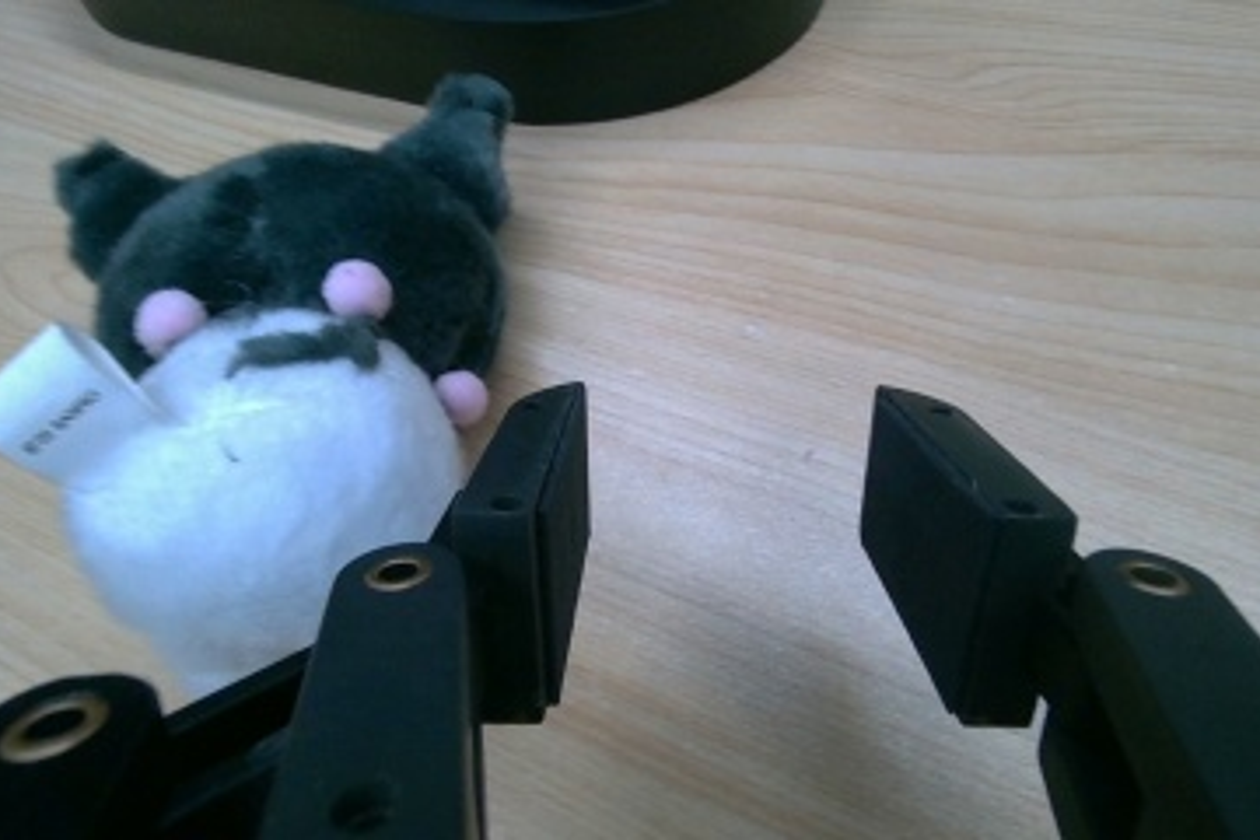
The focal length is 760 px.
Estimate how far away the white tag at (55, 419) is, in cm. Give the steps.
Actual size ≈ 1.7 cm
Endpoints: (12, 459), (116, 365)
Apparent size = √((116 - 12)² + (459 - 365)²) = 140 px
Depth = focal length × actual size / apparent size = 760 × 1.7 / 140 = 9.2 cm
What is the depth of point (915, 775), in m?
0.114
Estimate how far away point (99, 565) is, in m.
0.095
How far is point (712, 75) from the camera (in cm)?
20.9
